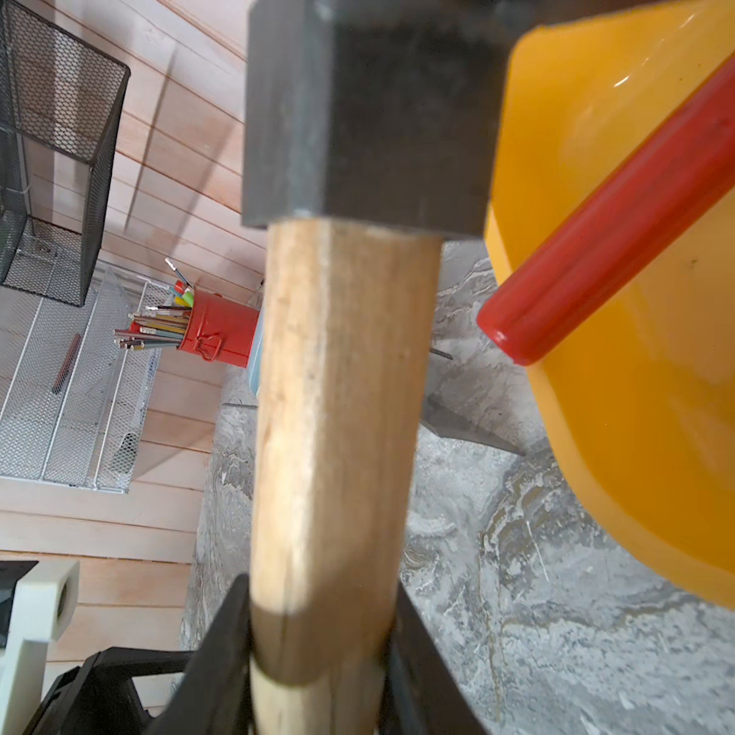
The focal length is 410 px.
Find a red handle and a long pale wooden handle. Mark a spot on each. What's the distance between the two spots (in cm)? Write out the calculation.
Red handle: pixel (675, 184), depth ≈ 11.3 cm
Long pale wooden handle: pixel (332, 414), depth ≈ 5.9 cm
Difference across the image ≈ 11.0 cm
Depth difference = 11.3 - 5.9 = 5.4 cm
Distance = √(difference across the image² + depth difference²) = √(11.0² + 5.4²) = 12.3 cm
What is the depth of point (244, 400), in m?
0.666
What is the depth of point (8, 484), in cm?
64.7
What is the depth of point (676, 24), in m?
0.195
